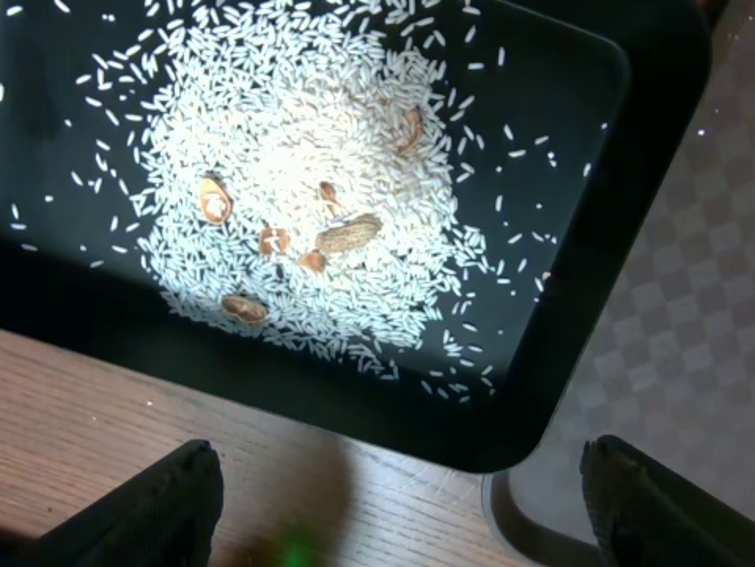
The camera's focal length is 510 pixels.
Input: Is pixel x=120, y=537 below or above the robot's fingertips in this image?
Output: Below
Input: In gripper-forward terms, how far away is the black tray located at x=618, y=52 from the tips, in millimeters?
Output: 146 millimeters
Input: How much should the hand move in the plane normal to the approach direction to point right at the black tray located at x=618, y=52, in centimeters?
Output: Right by 8.7 centimeters, then up by 6.6 centimeters
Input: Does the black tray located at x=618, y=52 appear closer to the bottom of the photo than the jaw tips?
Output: No
